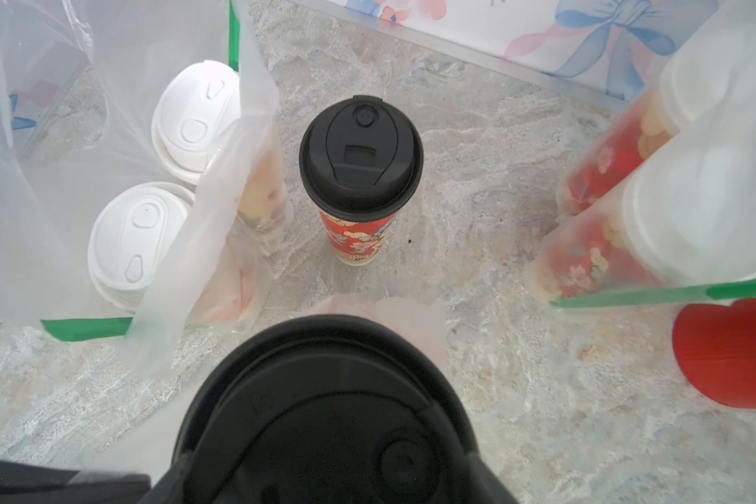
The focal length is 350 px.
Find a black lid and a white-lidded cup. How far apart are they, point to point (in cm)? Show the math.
Black lid: pixel (360, 147), depth ~ 24.3 cm
White-lidded cup: pixel (197, 110), depth ~ 25.7 cm
Offset across the image ~ 12.2 cm
Depth offset = 25.7 - 24.3 = 1.4 cm
Total distance = sqrt(offset across the image**2 + depth offset**2) = sqrt(12.2**2 + 1.4**2) = 12.3 cm
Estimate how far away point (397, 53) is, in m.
0.477
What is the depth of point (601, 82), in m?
0.454
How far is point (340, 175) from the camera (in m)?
0.237
